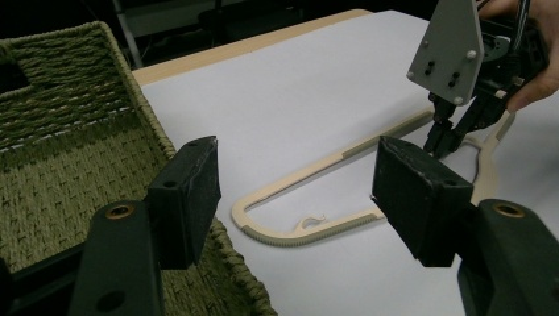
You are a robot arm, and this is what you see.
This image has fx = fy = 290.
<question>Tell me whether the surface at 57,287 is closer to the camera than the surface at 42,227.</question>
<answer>yes</answer>
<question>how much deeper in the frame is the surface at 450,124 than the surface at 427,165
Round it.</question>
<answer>about 0.22 metres</answer>
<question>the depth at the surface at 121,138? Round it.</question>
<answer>about 0.35 metres</answer>
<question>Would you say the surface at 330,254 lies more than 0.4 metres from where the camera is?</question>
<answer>no</answer>
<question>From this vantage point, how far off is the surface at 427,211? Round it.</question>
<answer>about 0.07 metres</answer>
